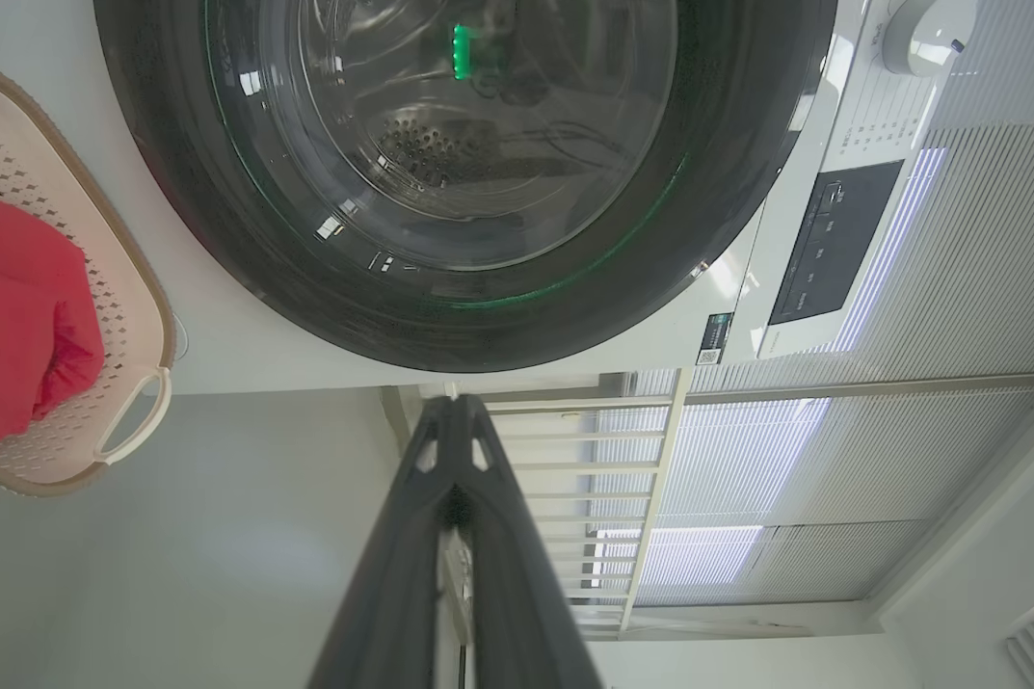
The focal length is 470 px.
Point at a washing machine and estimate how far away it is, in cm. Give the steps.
Position in the image: (523, 186)
Endpoints: (165, 193), (901, 193)
Span in the image = 901 - 165 = 736 px
Real span: about 61.3 cm
Distance = focal length * real span / span in the image = 470 * 61.3 / 736 = 39.1 cm
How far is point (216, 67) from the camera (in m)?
0.321
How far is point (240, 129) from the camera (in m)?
0.348
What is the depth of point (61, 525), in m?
0.485
